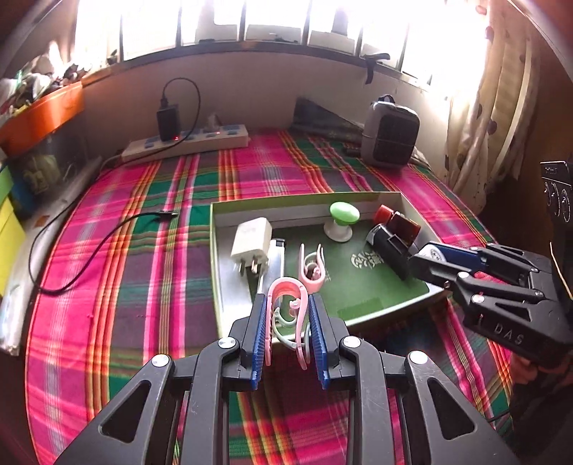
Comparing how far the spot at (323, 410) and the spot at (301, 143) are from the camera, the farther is the spot at (301, 143).
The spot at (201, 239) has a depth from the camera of 226 millimeters.
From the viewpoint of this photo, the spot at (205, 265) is 206 millimeters away.
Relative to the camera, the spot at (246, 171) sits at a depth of 326 millimeters.
